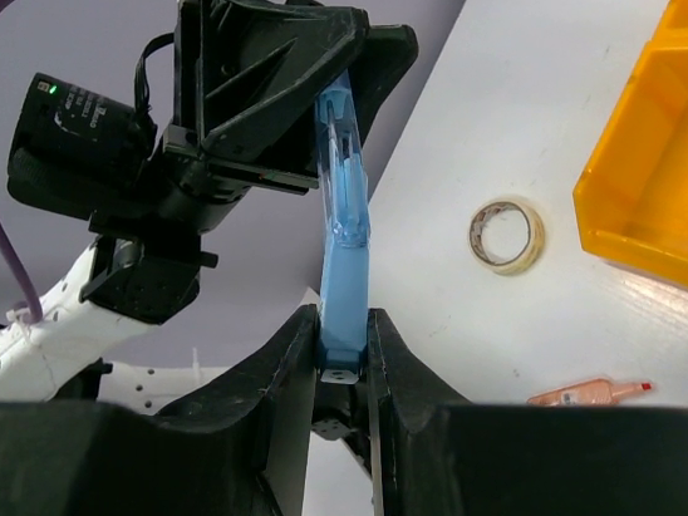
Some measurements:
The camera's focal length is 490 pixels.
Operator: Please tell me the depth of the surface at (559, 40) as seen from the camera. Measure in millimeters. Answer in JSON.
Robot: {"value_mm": 577}
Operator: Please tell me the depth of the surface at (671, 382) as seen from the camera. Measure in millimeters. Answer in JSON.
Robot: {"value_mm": 381}
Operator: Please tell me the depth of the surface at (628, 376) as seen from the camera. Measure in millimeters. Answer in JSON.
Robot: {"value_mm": 410}
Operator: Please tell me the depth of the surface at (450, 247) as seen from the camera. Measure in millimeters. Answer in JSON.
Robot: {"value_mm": 628}
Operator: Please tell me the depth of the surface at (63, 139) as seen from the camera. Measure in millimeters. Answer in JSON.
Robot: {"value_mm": 251}
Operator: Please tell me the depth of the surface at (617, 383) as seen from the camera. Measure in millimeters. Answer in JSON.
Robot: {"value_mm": 414}
